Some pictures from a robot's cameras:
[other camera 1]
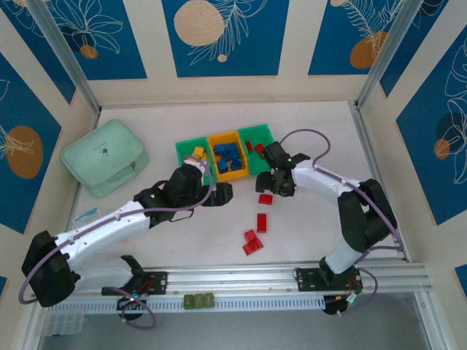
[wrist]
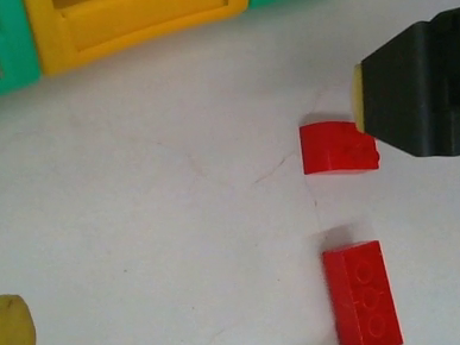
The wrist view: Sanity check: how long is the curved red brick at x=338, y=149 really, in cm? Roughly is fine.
5 cm
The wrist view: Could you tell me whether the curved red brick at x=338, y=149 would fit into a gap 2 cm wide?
no
